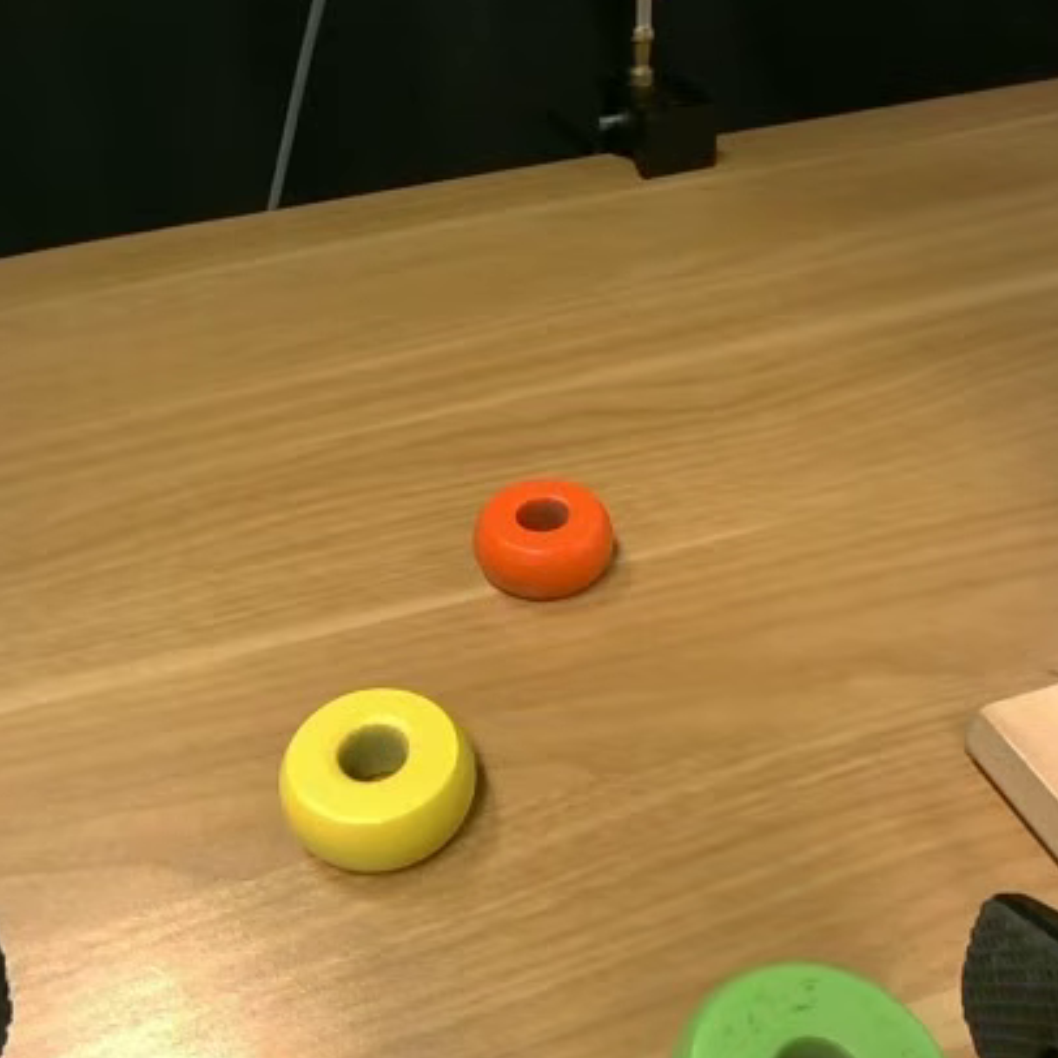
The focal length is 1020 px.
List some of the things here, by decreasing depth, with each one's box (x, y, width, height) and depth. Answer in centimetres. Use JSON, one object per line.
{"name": "orange wooden ring", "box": [474, 479, 141, 120], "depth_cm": 30.9}
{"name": "yellow wooden ring", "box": [281, 688, 196, 185], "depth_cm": 26.0}

